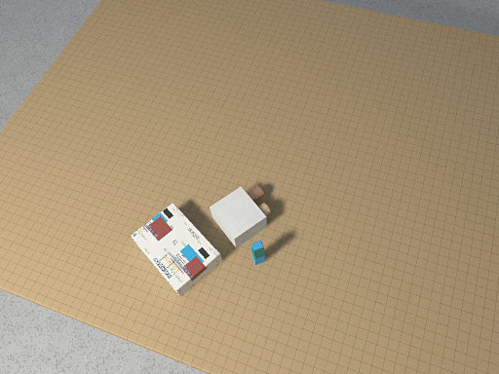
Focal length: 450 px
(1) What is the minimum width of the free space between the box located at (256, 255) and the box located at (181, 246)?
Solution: 4.3 centimeters
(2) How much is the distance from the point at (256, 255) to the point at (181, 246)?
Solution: 10.4 centimeters
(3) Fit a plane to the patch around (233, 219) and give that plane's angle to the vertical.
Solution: 90 degrees
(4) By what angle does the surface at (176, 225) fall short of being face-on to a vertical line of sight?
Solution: 0 degrees
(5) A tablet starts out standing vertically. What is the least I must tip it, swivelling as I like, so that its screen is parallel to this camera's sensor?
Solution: 61 degrees
